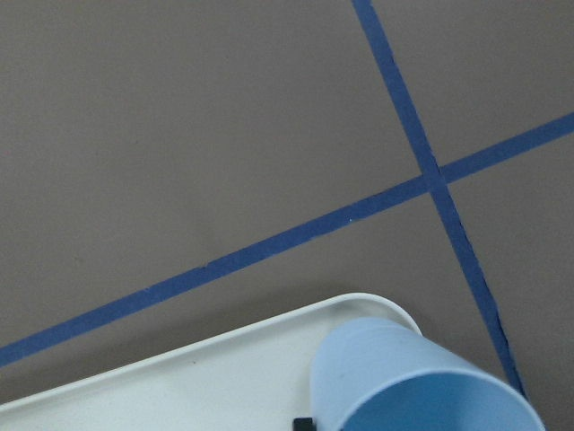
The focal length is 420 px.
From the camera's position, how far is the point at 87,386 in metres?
0.22

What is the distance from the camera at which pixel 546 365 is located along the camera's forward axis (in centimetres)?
22.4

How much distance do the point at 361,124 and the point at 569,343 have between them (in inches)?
6.45

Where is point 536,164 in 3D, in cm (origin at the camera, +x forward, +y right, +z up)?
(22.7, 13.6, 2.9)

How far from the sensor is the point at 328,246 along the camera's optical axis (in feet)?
0.74

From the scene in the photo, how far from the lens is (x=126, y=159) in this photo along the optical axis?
0.23 meters

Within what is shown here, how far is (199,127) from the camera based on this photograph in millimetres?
228

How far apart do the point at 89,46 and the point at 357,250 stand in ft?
0.60

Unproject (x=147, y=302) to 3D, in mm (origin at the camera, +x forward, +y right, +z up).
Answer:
(225, -75, -45)

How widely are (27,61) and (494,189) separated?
0.871 ft

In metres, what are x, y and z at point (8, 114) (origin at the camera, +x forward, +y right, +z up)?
(0.228, -0.153, 0.057)

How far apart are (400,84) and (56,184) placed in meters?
0.20

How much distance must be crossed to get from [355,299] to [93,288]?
14.1 centimetres

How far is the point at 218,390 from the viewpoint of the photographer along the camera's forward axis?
0.22 m

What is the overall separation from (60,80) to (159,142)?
64 mm

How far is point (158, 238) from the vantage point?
0.743ft

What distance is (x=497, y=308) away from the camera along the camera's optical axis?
0.23 metres

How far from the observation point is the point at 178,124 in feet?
0.75
